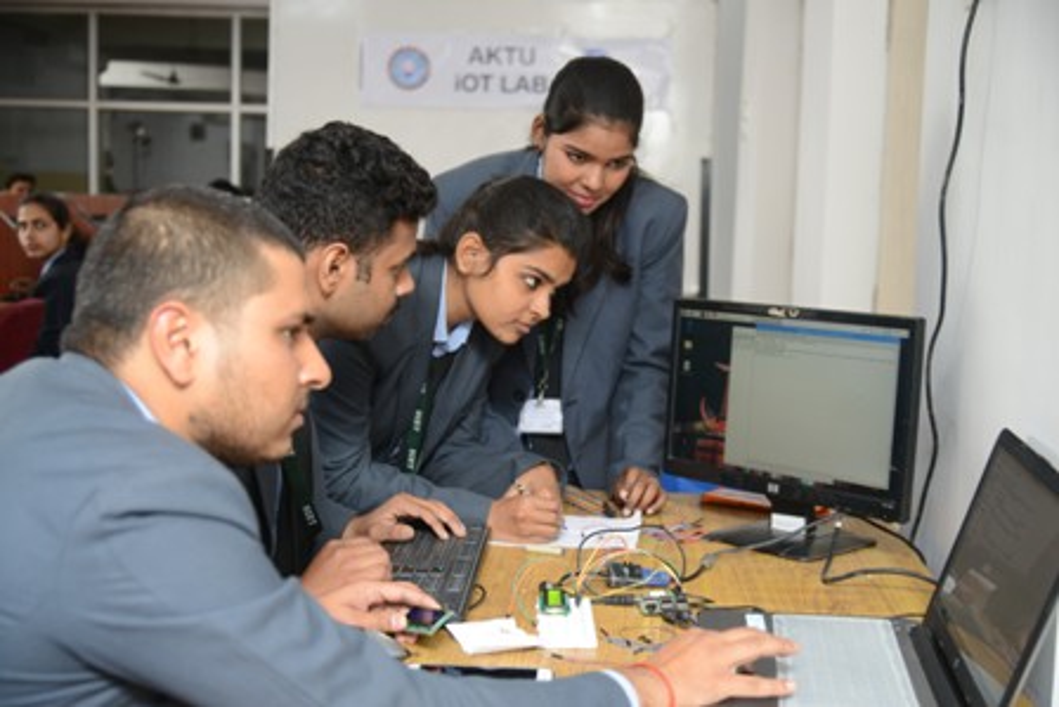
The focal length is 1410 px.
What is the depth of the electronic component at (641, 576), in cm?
179.0
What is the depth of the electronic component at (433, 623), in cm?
149.0
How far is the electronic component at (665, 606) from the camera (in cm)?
165.2
